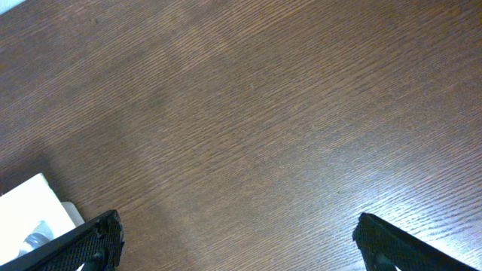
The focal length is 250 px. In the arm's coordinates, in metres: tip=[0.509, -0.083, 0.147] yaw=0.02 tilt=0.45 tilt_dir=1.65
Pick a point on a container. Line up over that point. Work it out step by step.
Container: at (27, 203)
Going straight down, the gripper lands at: (243, 171)
Gap right in the picture ~ -0.180 m
Gap up in the picture ~ -0.022 m
Picture right, in the arm's axes = (cos(yaw), sin(yaw)) = (cos(0.02), sin(0.02)) = (1.000, 0.020)
Picture up, in the arm's axes = (-sin(yaw), cos(yaw)) = (-0.020, 1.000)
Move = gap right * picture right + gap up * picture up = -0.180 * (1.000, 0.020) + (-0.022) * (-0.020, 1.000) = (-0.180, -0.026) m
Target = tip + move = (0.509, -0.083) + (-0.180, -0.026) = (0.329, -0.109) m
Length of the move = sqrt((-0.180)**2 + (-0.026)**2) = 0.182 m
Lined up before the move (within 0.02 m)? 0.182 >= 0.02, so no
